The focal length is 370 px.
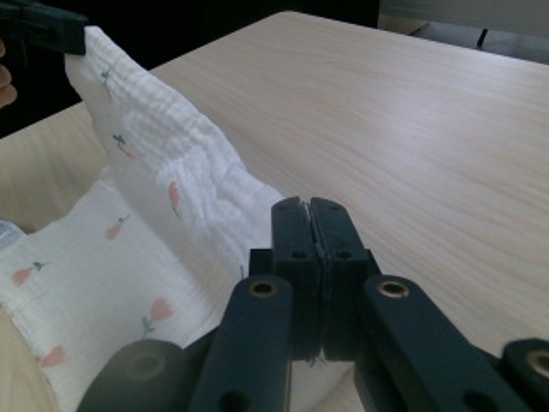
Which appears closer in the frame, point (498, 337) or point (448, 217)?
point (498, 337)

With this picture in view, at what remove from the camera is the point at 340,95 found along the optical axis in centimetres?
41.1

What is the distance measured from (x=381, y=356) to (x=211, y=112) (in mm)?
411

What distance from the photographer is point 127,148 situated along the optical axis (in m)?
0.253

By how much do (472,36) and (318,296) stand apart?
2161mm

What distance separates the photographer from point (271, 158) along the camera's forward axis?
34.9cm

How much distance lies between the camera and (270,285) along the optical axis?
71 mm

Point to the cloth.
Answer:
[167,184]

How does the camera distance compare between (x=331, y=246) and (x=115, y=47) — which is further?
(x=115, y=47)

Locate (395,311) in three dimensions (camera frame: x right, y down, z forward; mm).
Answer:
(20, 18, 63)

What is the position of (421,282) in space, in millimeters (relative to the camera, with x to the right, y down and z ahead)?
(90, 47, 229)

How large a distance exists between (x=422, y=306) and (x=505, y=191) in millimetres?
249

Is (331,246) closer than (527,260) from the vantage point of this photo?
Yes

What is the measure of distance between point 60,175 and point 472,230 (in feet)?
1.305

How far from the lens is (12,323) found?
10.47 inches

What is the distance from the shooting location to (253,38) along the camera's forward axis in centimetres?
58.8

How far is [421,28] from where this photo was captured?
6.348 ft

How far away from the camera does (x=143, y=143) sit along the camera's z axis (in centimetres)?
23.2
